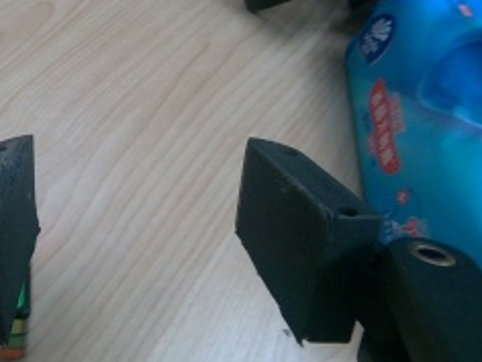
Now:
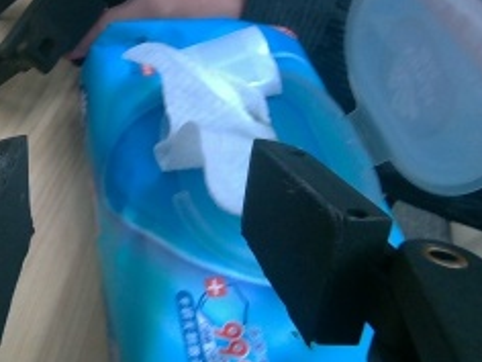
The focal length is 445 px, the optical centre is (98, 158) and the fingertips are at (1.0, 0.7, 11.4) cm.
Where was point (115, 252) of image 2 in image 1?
[434, 137]
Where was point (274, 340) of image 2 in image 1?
out of view
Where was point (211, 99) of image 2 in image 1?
out of view
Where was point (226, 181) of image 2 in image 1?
out of view
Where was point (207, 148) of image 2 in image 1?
out of view
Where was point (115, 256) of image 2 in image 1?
[434, 140]
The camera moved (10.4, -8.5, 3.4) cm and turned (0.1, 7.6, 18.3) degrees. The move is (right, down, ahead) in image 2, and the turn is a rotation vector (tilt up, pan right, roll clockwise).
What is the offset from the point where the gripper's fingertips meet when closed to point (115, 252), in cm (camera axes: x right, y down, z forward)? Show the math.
Match in image 1: (434, 137)
Lens distortion: small
Corrected for the turn = (434, 137) rotated by (-0.1, -7.6, -18.3) degrees = (329, 52)
Parallax in x = 329 - 115 = 214 px
Pixels from centre = 329 - 98 = 231 px
Depth = (focal length × move right - pixels from centre × move ahead) / parallax = (445 × 10.4 - 231 × 3.4) / 214 = (4628 - 785.4) / 214 = 3842.6 / 214 = 18.0 cm
Right of the camera = (x - centre x) × depth / focal length = (115 - 98) × 18.0 / 445 = 0.7 cm
Down from the camera = (y - centre y) × depth / focal length = (252 - 158) × 18.0 / 445 = 3.8 cm
Offset = (right, down, depth) - fingertips = (0.7, 3.8, 18.0) - (1.0, 0.7, 11.4) = (-0.3, 3.1, 6.6) cm
If I closed now, would that point be between the fingertips? no
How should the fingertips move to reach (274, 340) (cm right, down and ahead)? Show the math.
Match in image 1: out of view, so can't triangulate
Depth by eye ≈ 14.4 cm
Right of the camera = (x - centre x) × depth / focal length = (274 - 98) × 14.4 / 445 = 5.7 cm
Down from the camera = (y - centre y) × depth / focal length = (340 - 158) × 14.4 / 445 = 5.9 cm
Offset = (right, down, depth) - fingertips = (5.7, 5.9, 14.4) - (1.0, 0.7, 11.4) = (4.7, 5.2, 3.0) cm
If I closed now, would that point be between the fingertips? no
